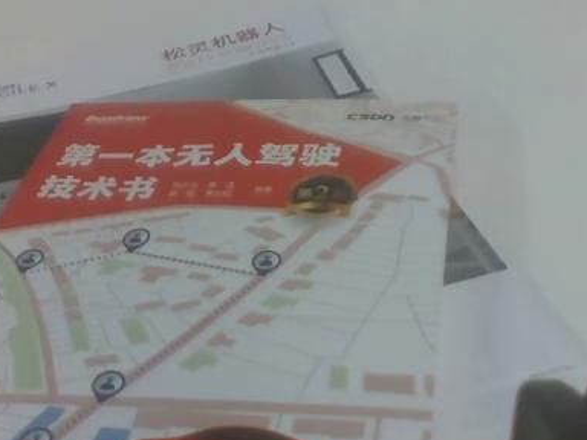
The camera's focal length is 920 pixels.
- What depth would a depth sensor at the camera report for the spot at pixel (187,216), in centimetres?
- Somewhere near 34.9 centimetres.
- Find the distance between the spot at pixel (124,271) and the camera. Report lengths in centimetres.
- Depth: 32.7 centimetres.
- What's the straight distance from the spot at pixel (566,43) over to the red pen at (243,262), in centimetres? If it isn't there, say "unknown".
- unknown
